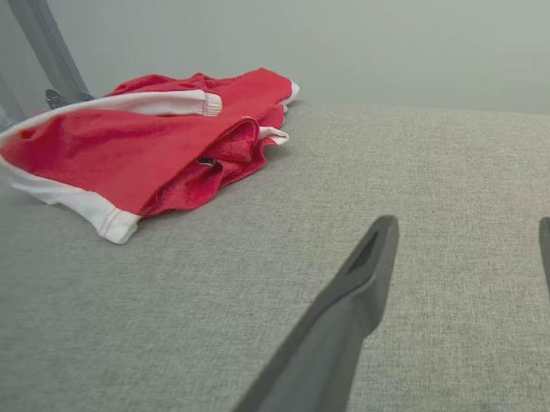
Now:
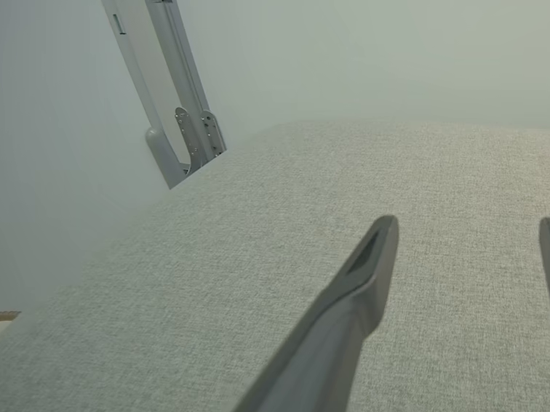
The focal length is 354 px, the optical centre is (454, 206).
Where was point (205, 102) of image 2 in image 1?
[81, 83]
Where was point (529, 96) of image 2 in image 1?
[468, 70]
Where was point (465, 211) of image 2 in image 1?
[364, 230]
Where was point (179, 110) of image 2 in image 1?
[50, 93]
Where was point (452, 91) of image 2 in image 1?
[381, 64]
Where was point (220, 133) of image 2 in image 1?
hidden
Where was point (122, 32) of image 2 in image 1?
out of view
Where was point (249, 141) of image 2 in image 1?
hidden
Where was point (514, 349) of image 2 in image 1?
out of view
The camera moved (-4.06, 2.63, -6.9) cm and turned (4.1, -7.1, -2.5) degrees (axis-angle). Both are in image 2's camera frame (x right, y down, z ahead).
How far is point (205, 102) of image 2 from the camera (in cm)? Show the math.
Same point in image 1: (81, 83)
Lens distortion: too large to triangulate
Depth by eye ≈ 84.1 cm
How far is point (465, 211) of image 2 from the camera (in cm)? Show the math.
Same point in image 1: (364, 230)
Lens distortion: small
With the camera's turn undone = (364, 230) rotated by (-4.1, 7.1, 2.5) degrees = (408, 252)
Shift in x = 408 − 465 = -57 px
Pixels from centre = 408 − 454 = -46 px
Depth = (focal length × move right − pixels from centre × move ahead) ÷ shift = (354 × (-4.06) − (-46) × (-6.9)) ÷ (-57) = (-1437.24 − 317.4) ÷ (-57) = -1754.64 ÷ (-57) = 30.8 cm
